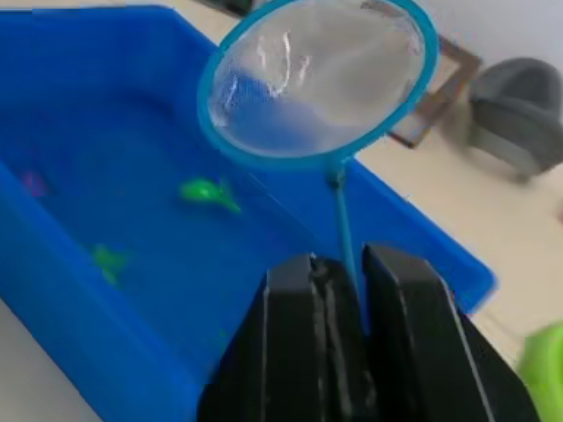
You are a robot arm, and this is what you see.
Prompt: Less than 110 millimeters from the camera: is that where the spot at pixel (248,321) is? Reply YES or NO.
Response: YES

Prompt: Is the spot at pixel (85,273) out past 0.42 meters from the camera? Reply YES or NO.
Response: NO

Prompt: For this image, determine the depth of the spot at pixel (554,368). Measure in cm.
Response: 23.3 centimeters

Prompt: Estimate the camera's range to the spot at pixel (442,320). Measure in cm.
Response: 6.6 centimeters

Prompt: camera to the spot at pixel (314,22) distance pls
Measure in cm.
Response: 19.9 centimeters

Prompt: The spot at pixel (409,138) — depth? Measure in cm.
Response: 57.0 centimeters

